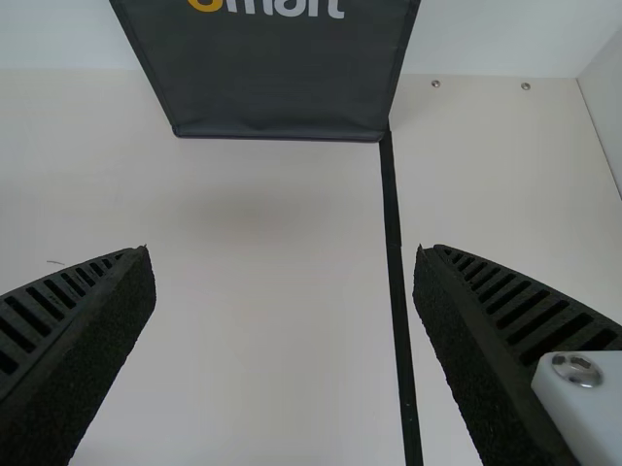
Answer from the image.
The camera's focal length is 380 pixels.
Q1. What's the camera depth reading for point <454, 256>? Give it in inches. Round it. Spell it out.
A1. four inches

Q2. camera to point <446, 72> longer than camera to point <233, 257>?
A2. yes

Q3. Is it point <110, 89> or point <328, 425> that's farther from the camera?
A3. point <110, 89>

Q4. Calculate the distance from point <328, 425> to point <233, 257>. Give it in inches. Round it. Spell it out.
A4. eight inches

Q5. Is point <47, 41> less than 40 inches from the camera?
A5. yes

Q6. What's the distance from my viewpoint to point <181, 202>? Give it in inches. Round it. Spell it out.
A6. nineteen inches

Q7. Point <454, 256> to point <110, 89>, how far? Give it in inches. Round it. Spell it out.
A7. twenty-four inches

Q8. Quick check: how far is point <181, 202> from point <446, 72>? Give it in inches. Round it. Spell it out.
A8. eighteen inches

